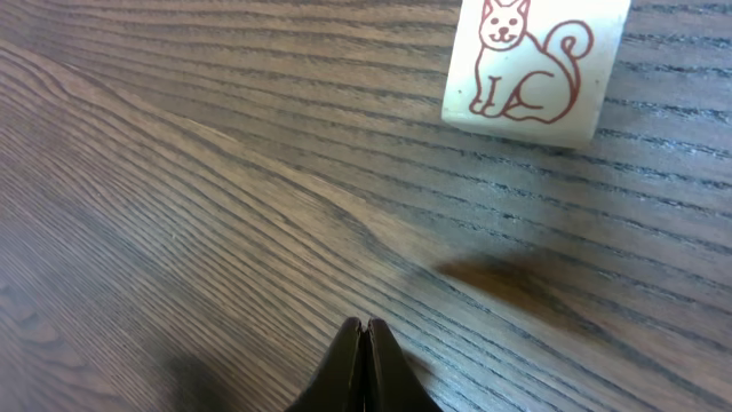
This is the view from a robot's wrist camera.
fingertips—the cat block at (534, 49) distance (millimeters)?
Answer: 77
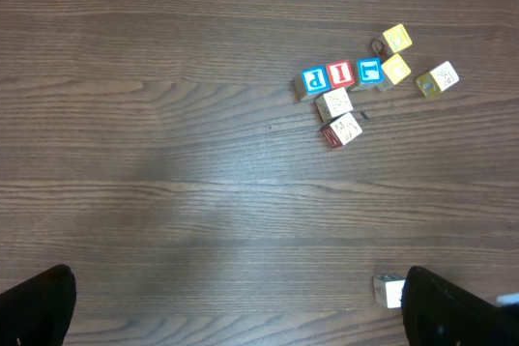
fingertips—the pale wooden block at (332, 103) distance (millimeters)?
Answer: 327
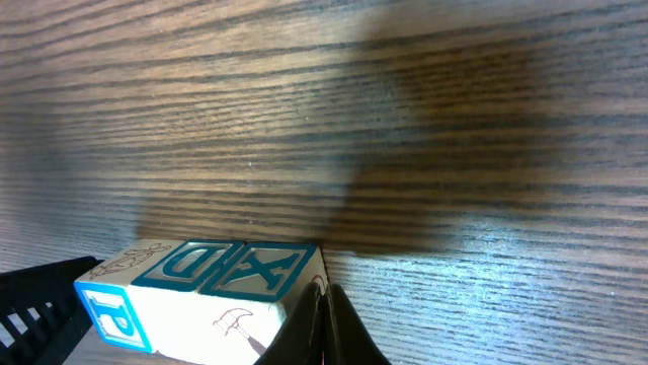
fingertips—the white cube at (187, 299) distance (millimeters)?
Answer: 40
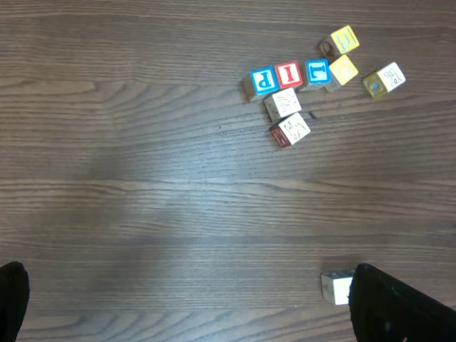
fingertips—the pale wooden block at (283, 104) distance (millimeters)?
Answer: 328
